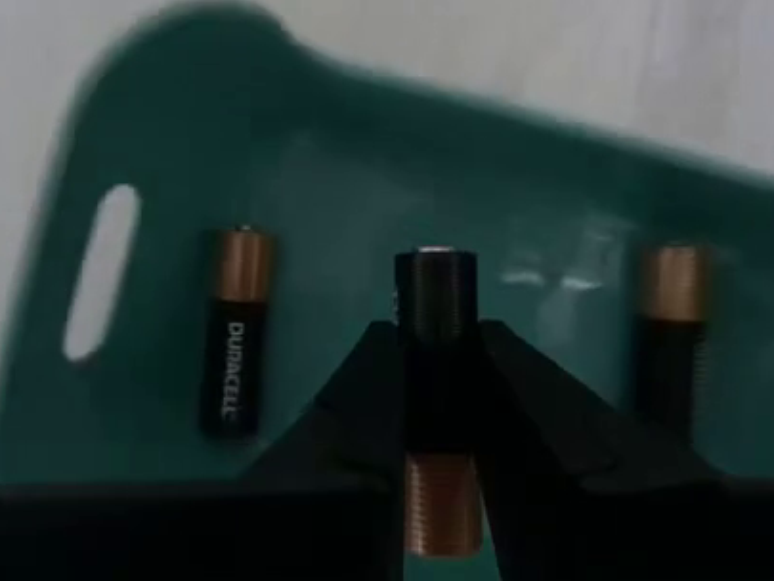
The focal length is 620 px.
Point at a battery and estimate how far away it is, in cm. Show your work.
Position in the image: (230, 396)
Opposite edges: (226, 436), (245, 226)
Size in pixels = √((245 − 226)² + (436 − 226)²) = 211 px
Actual size ≈ 4.9 cm
Distance from the camera = focal length × actual size / size in pixels = 620 × 4.9 / 211 = 14.4 cm
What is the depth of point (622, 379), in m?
0.146
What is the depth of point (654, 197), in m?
0.145
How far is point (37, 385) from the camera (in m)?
0.108
